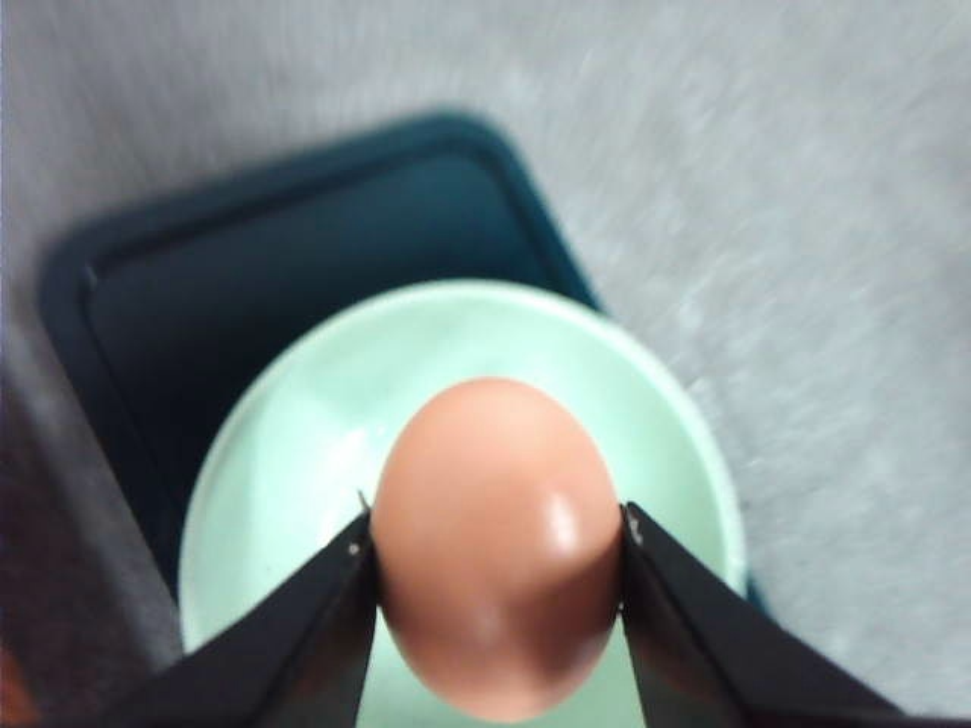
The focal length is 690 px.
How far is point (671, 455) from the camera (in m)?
0.192
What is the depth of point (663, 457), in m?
0.194
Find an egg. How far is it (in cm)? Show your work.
Pixel: (496, 511)
Edges: (377, 549), (619, 549)
Apparent span = 619 - 377 = 242 px
Real span ~ 3.8 cm
Depth = focal length * real span / apparent span = 690 * 3.8 / 242 = 10.8 cm
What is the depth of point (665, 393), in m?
0.188
